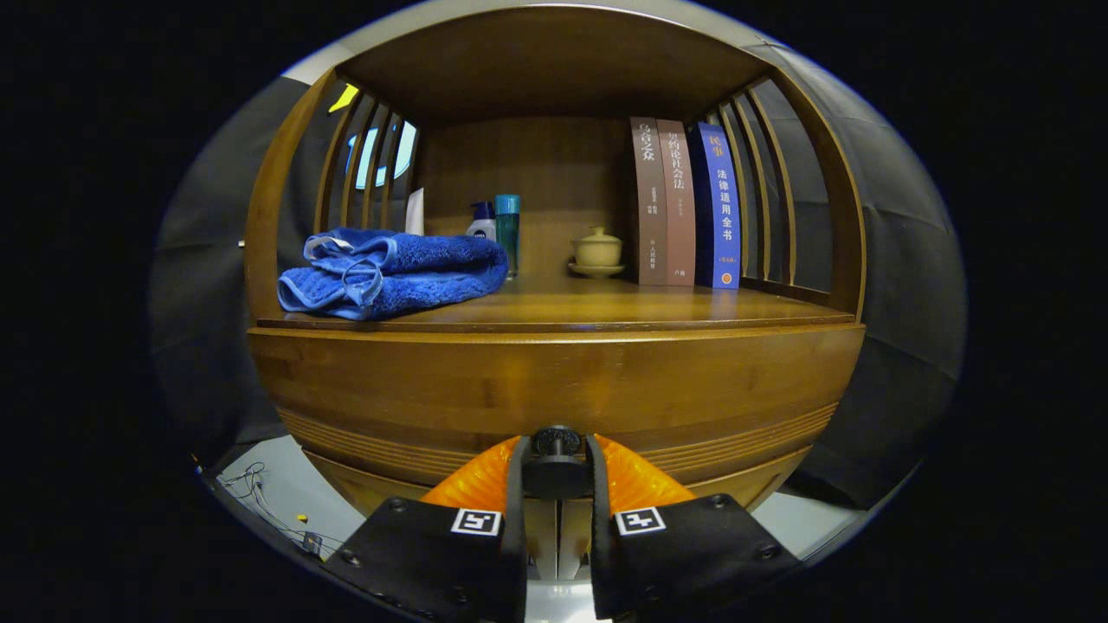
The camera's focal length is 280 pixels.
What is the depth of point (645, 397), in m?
0.135
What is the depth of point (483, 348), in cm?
12.9
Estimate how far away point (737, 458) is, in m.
0.145
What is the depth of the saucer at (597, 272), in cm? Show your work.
Real size: about 6.7 cm
Opposite edges: (571, 269), (619, 272)
Size in the image = sqrt((619 - 571)^2 + (272 - 269)^2) = 48 px
Distance = focal length * real size / size in the image = 280 * 6.7 / 48 = 39.1 cm
